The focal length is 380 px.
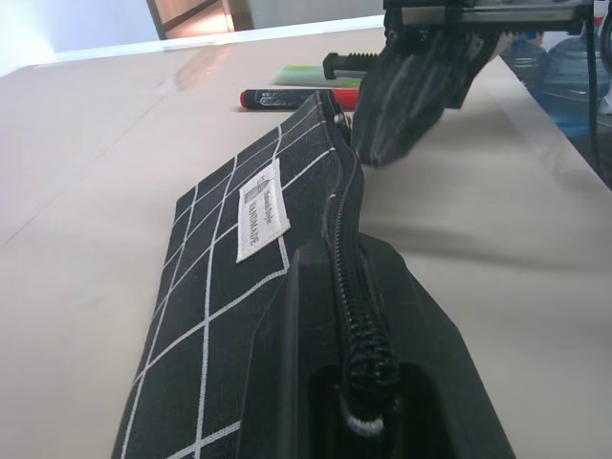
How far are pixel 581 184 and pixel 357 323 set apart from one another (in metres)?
0.244

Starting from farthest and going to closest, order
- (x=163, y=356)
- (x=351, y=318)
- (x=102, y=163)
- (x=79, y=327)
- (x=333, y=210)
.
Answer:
1. (x=102, y=163)
2. (x=79, y=327)
3. (x=163, y=356)
4. (x=333, y=210)
5. (x=351, y=318)

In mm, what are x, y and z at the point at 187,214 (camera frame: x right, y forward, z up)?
(-77, 245, 10)

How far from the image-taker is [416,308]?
65 millimetres

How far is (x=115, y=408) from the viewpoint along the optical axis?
164 millimetres

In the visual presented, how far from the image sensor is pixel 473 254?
0.198 metres

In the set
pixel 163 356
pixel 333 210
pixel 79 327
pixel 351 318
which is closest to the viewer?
pixel 351 318

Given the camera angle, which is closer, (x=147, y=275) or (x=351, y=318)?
(x=351, y=318)

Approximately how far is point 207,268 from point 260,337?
0.105 m

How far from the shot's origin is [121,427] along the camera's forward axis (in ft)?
0.494

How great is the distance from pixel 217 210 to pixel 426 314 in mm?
152

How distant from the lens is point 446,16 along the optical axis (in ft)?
0.513

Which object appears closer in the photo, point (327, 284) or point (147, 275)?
point (327, 284)

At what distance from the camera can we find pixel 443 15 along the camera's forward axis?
0.156 m

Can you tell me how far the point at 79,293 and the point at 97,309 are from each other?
0.023 metres

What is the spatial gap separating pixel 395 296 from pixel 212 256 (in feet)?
0.374

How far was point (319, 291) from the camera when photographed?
69mm

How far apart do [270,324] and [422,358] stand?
2.6 centimetres

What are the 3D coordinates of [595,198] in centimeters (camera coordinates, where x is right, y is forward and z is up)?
(17.3, 22.3, 1.9)

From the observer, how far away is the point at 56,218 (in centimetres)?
30.2

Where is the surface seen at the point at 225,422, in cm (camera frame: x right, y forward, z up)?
(-2.2, 10.3, -5.3)

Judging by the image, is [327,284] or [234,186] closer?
[327,284]

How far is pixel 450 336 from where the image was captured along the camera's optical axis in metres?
0.062
